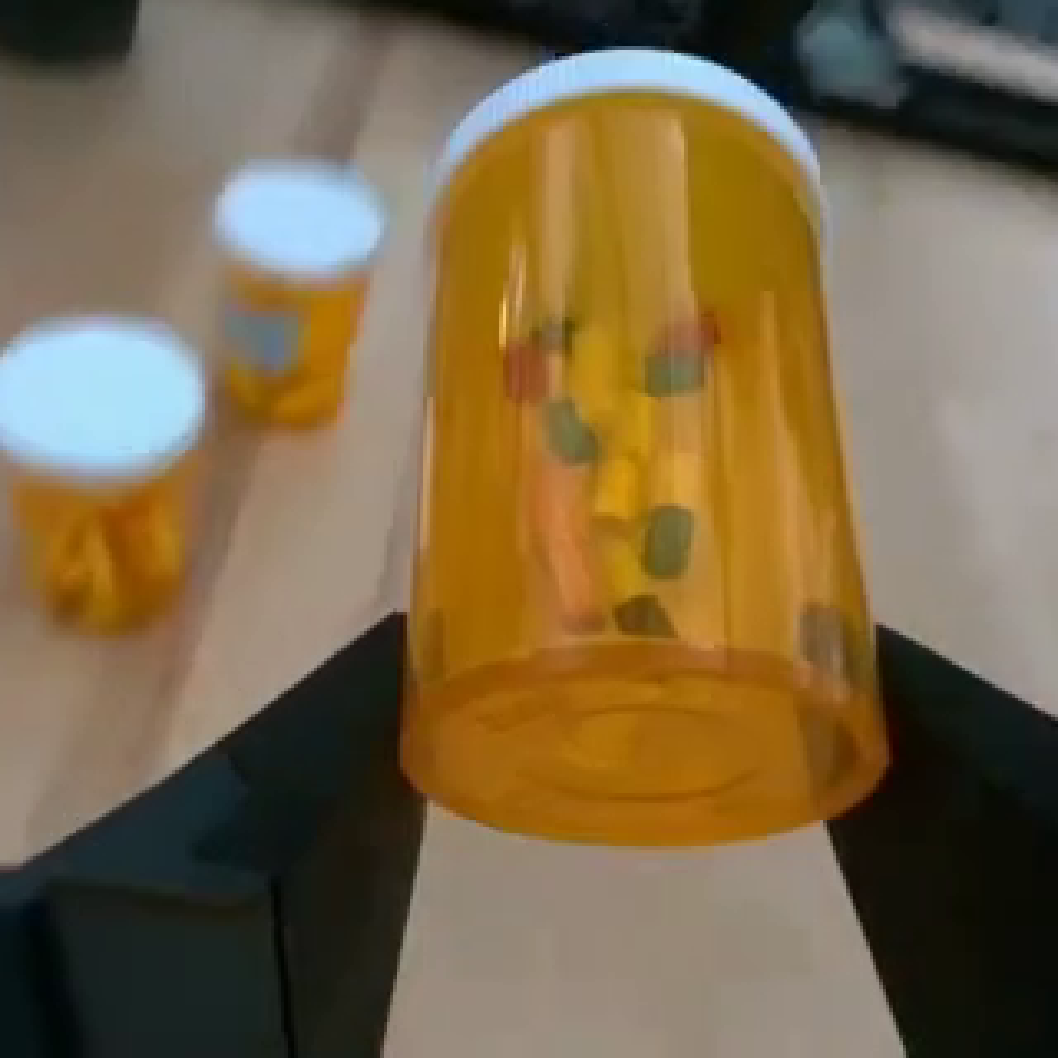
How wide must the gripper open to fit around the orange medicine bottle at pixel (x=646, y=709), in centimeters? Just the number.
3.6
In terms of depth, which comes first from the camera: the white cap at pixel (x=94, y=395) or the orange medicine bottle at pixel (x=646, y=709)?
orange medicine bottle
